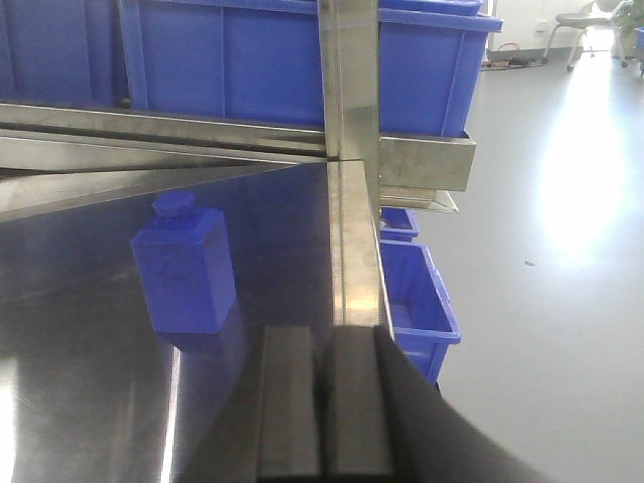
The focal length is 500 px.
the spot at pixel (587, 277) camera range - 166 centimeters
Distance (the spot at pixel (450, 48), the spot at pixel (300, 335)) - 57 centimeters
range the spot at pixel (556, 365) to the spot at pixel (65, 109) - 127 centimeters
